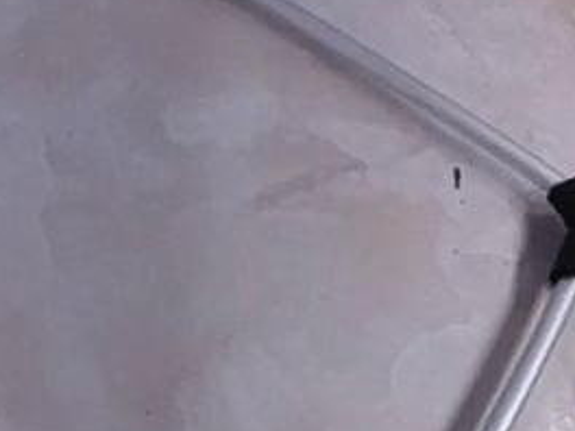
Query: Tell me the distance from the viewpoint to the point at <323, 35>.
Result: 6.8 inches
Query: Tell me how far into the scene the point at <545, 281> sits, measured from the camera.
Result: 6.0 inches
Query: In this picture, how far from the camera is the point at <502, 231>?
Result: 6.2 inches
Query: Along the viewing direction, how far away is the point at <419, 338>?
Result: 5.6 inches
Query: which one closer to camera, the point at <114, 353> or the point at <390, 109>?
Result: the point at <114, 353>
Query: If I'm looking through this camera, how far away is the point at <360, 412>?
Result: 5.2 inches
